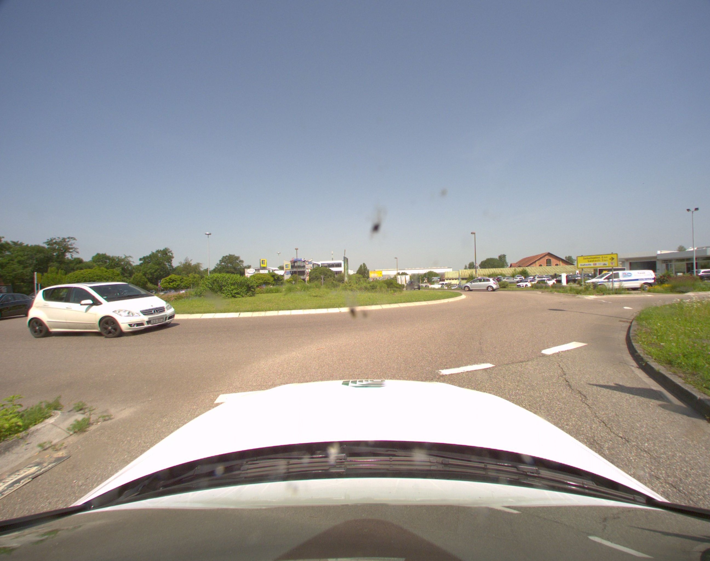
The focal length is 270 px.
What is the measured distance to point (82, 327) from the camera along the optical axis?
7.68 m

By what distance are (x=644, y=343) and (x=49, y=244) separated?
100346 millimetres

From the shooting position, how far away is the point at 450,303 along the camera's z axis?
13.7 meters

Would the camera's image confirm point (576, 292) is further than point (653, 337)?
Yes

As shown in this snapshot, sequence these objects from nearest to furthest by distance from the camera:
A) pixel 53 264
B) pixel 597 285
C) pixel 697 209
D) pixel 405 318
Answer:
pixel 405 318 → pixel 597 285 → pixel 697 209 → pixel 53 264

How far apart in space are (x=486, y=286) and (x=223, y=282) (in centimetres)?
2672

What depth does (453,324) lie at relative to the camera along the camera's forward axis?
8.20 m

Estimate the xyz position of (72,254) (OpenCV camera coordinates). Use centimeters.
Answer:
(-7346, -622, 6796)

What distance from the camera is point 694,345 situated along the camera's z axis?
4.68m

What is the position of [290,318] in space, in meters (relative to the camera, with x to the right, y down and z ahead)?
(-2.55, 1.44, 9.76)

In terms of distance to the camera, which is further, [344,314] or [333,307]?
[333,307]

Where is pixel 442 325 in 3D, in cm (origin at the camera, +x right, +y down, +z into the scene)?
(247, 138, 799)

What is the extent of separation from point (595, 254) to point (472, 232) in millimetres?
18142

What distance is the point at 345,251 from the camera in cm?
2407

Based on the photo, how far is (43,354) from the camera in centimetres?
601

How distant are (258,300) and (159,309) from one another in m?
6.47

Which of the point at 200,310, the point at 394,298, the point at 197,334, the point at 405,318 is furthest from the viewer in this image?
the point at 394,298

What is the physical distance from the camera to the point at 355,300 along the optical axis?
14323 mm

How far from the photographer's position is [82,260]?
75919 mm

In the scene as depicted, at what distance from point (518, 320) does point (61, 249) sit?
99.1 metres

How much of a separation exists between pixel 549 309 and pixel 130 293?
16.0m

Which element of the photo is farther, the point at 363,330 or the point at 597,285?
the point at 597,285

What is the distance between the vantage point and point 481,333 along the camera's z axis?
22.8ft
